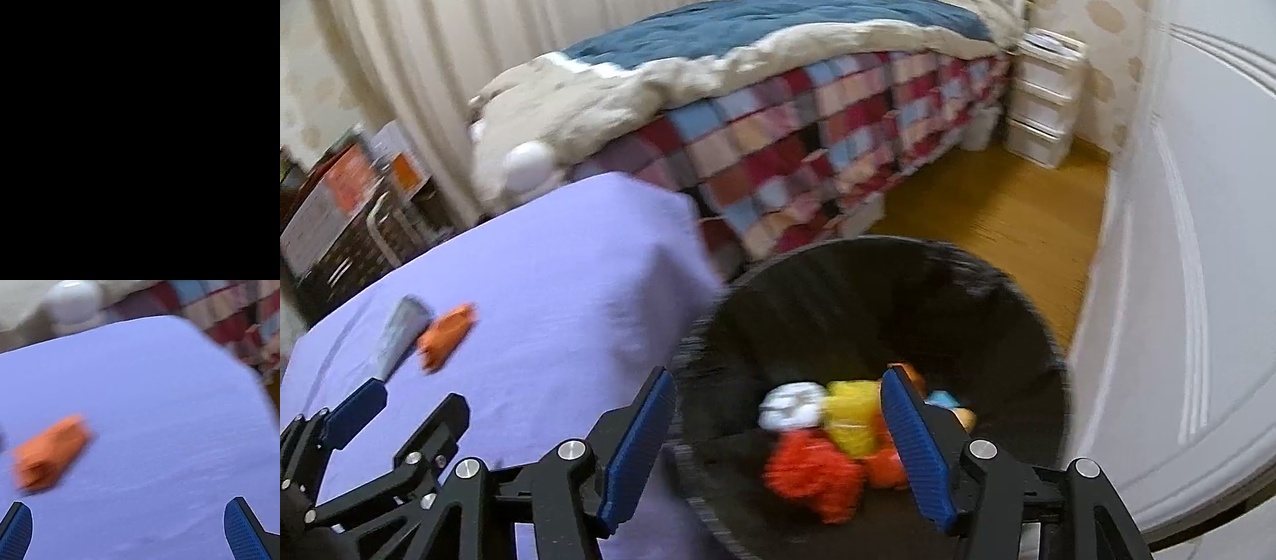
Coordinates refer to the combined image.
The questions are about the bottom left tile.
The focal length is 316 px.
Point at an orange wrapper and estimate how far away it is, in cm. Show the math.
Location: (51, 458)
Endpoints: (38, 433), (64, 473)
Apparent size = sqrt((64 - 38)^2 + (473 - 433)^2) = 48 px
Physical size: about 2.9 cm
Distance from the camera = focal length * physical size / apparent size = 316 * 2.9 / 48 = 19.1 cm
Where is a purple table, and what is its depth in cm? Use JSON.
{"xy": [149, 399], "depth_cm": 22.3}
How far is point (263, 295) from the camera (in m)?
0.643
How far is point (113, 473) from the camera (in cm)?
18.0
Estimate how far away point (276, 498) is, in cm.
14.9
